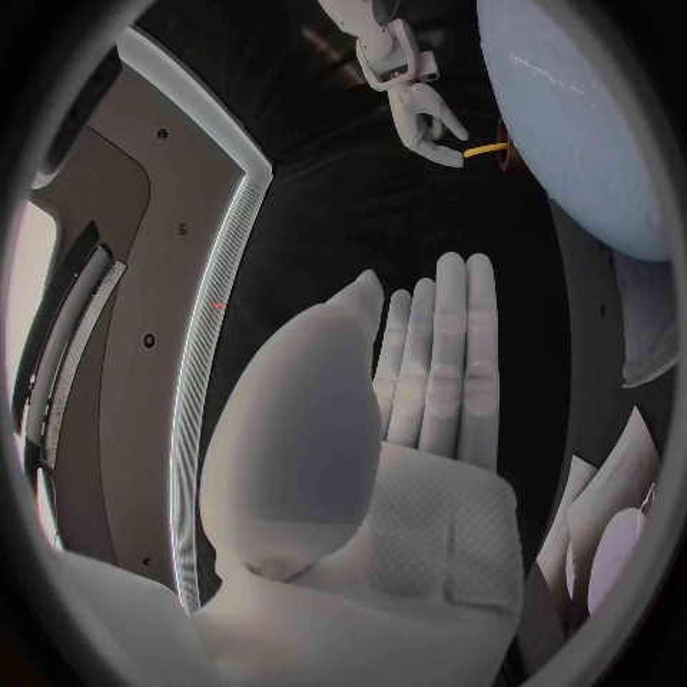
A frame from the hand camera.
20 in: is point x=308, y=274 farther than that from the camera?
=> Yes.
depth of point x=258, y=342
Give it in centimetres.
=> 96.9
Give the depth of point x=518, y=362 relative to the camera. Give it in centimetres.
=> 42.7
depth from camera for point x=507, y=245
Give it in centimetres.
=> 48.7
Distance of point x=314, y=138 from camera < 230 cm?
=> Yes.
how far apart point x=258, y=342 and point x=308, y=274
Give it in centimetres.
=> 39.5
